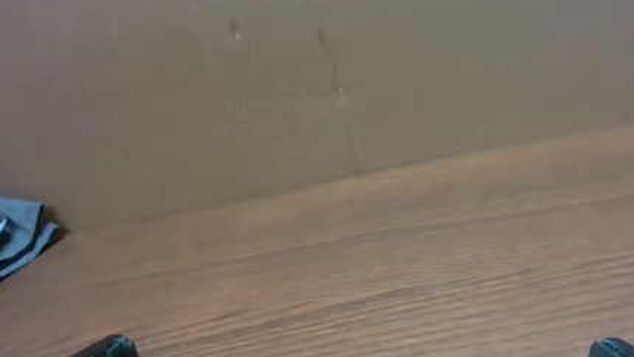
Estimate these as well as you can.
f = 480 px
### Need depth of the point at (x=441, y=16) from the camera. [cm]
54 cm

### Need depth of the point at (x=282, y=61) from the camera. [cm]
60 cm

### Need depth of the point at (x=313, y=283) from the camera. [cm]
45 cm

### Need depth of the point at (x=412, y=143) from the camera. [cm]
62 cm

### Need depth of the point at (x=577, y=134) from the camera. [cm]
56 cm

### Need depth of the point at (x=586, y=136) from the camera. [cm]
55 cm

